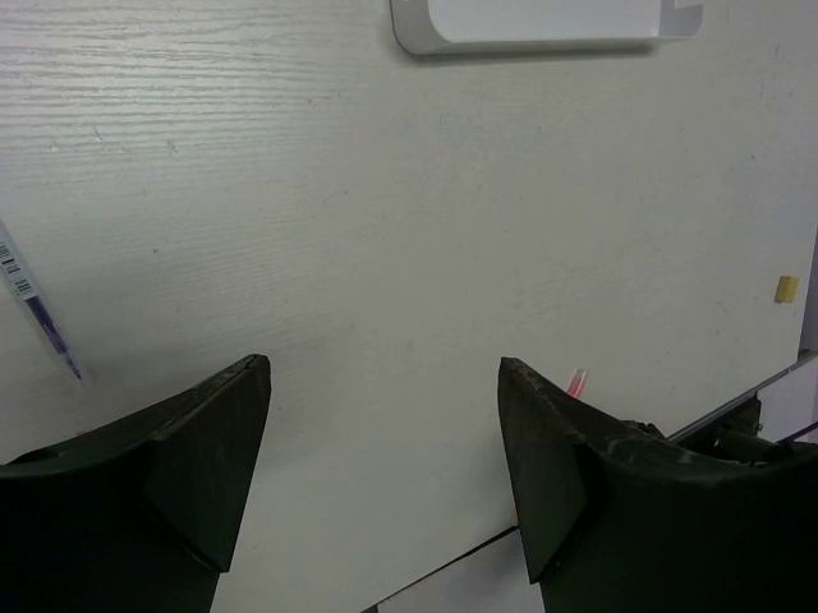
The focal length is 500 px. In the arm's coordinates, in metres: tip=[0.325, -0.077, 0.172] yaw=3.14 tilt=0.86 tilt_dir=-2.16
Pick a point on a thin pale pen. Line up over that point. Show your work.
Thin pale pen: at (32, 300)
Spot straight below the gripper: (237, 292)
Offset right in the picture ≈ -0.095 m
Offset up in the picture ≈ 0.005 m
Picture right, in the arm's axes = (cos(yaw), sin(yaw)) = (cos(3.14), sin(3.14)) = (-1.000, 0.002)
Picture up, in the arm's axes = (-sin(yaw), cos(yaw)) = (-0.002, -1.000)
Move = offset right × picture right + offset up × picture up = -0.095 × (-1.000, 0.002) + 0.005 × (-0.002, -1.000) = (0.095, -0.005) m
Target = tip + move = (0.325, -0.077) + (0.095, -0.005) = (0.420, -0.082) m
Length of the move = √(0.095² + (-0.005)²) = 0.095 m
Lined up before moving (within 0.02 m)? 0.095 ≥ 0.02, so no
